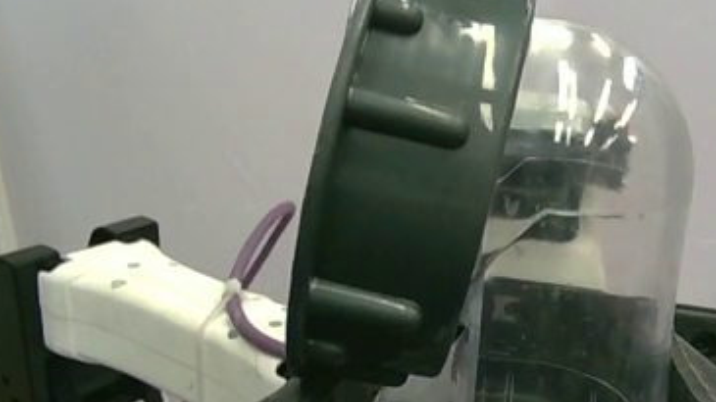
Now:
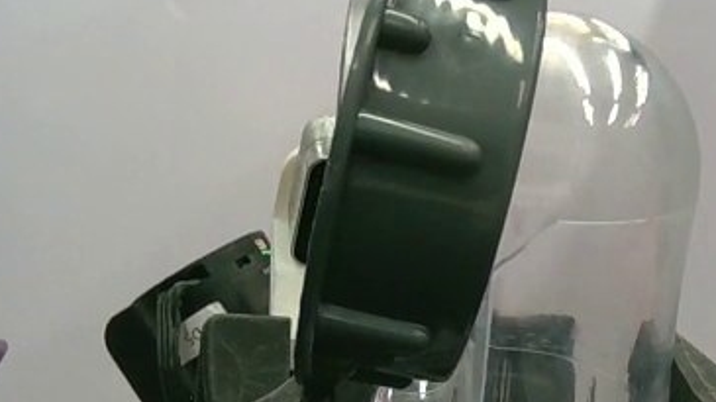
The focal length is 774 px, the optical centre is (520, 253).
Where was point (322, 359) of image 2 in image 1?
on the gripper
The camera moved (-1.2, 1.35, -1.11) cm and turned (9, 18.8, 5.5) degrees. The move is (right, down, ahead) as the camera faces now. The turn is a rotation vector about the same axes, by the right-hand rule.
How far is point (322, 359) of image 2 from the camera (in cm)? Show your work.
In image 1: it moves with the camera, so can't triangulate
Depth by eye ≈ 9.5 cm
